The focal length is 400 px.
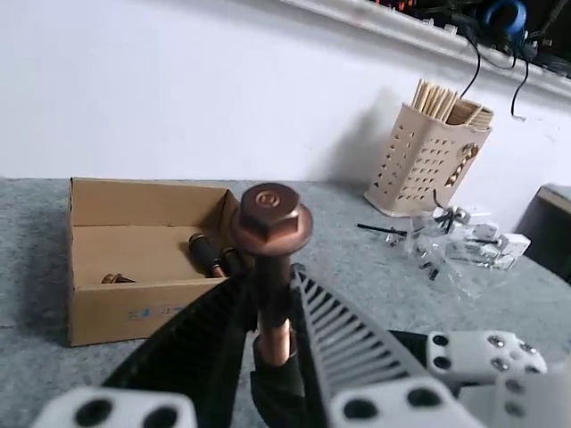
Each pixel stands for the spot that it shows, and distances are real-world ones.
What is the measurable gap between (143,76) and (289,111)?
0.204m

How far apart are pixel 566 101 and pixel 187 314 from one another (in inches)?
40.03

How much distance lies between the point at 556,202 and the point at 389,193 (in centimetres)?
61.7

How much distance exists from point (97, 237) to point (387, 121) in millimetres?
489

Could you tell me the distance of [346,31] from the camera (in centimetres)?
54.0

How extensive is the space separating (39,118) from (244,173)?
0.258 metres

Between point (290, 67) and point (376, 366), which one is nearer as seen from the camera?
point (376, 366)

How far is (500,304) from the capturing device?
0.480 meters

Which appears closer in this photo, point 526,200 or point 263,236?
point 263,236

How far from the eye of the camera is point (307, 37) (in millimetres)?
512

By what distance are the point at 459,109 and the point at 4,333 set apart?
65.1 cm

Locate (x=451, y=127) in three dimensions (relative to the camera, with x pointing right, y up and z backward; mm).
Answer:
(237, 127, -579)

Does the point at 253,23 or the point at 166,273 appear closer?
the point at 166,273

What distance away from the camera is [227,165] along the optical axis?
55.5 centimetres

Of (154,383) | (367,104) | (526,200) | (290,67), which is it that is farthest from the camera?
(526,200)

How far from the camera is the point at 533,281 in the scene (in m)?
0.564

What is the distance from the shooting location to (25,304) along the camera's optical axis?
0.290m

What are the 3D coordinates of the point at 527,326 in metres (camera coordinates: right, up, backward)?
(0.271, -0.125, -0.453)

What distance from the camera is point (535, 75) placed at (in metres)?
0.745

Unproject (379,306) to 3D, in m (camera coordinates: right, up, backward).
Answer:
(0.094, -0.092, -0.407)

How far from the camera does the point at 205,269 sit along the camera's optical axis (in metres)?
0.368

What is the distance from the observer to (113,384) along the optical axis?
0.265 ft

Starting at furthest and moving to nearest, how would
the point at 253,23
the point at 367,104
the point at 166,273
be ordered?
the point at 367,104
the point at 253,23
the point at 166,273
